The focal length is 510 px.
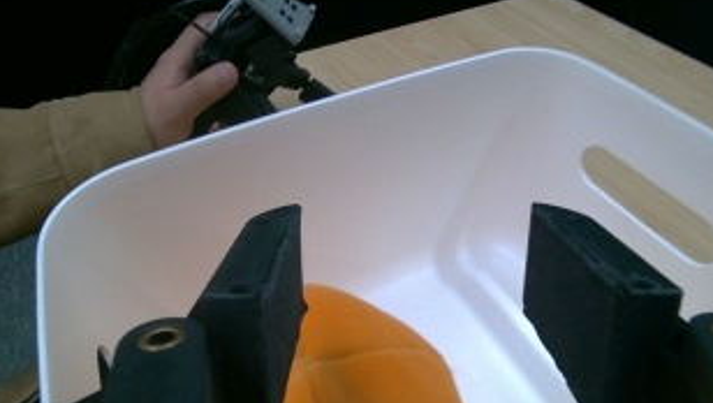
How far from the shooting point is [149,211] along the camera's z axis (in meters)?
0.212

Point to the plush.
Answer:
[369,390]

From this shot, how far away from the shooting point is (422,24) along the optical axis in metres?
0.610

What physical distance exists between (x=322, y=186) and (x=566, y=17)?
50.4 centimetres

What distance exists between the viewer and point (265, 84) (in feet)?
1.303

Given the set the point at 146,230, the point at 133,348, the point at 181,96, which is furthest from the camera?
the point at 181,96

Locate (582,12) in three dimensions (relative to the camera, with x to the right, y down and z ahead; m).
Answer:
(0.284, -0.238, 0.624)

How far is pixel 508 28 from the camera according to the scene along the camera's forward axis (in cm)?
59.7

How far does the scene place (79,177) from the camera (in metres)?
0.343

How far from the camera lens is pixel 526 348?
0.977 ft

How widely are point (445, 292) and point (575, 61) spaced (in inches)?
6.36

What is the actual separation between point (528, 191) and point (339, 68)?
305 millimetres

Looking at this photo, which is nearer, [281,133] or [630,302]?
[630,302]

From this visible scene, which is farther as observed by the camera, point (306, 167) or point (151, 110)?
point (151, 110)

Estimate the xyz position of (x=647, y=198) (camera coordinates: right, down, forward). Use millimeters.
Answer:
(229, -3, 389)

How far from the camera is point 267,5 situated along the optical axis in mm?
342

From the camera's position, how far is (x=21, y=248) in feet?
3.816

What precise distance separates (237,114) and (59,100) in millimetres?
123
